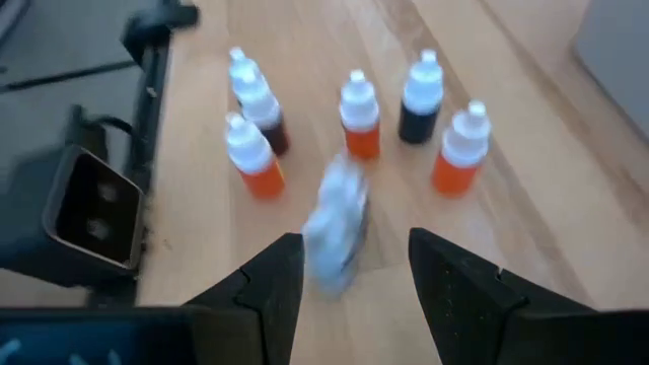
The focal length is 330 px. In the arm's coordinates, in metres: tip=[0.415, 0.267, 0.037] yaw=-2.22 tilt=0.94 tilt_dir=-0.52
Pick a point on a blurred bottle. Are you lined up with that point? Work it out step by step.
Blurred bottle: at (340, 228)
Spot straight below the gripper: (366, 274)
Error right in the image ≈ -0.007 m
Error up in the image ≈ 0.011 m
Image right, in the arm's axes = (cos(yaw), sin(yaw)) = (cos(-2.22), sin(-2.22)) = (-0.605, -0.797)
Image up, in the arm's axes = (-sin(yaw), cos(yaw)) = (0.797, -0.605)
Move = error right × image right + error up × image up = -0.007 × (-0.605, -0.797) + 0.011 × (0.797, -0.605) = (0.013, -0.001) m
Target = tip + move = (0.415, 0.267) + (0.013, -0.001) = (0.428, 0.266) m
Length of the move = √(0.013² + (-0.001)²) = 0.013 m
Lined up (within 0.02 m)? 0.013 < 0.02, so yes
